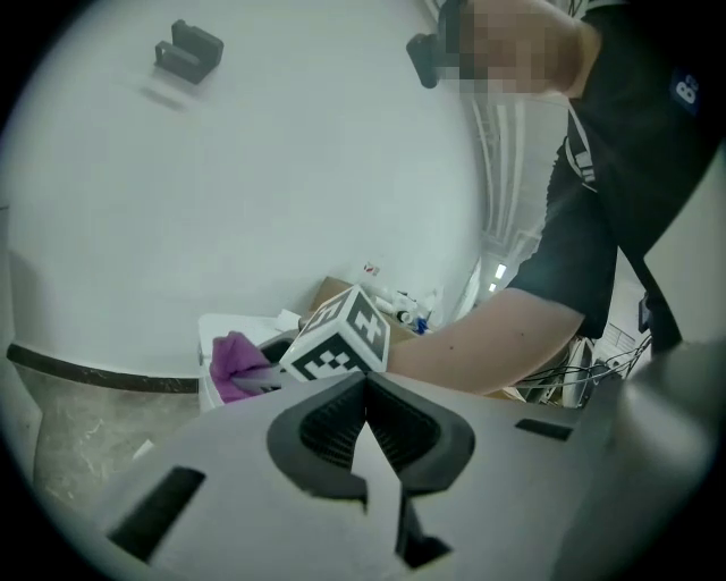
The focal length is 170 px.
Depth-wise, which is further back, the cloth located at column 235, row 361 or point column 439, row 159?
Point column 439, row 159.
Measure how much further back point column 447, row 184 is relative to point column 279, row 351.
~0.962 meters.
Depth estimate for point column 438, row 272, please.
~1.798 meters.
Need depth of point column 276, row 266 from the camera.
~0.579 meters.
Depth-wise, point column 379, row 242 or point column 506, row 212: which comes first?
Point column 379, row 242.
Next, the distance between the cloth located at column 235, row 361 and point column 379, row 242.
~0.869 meters.
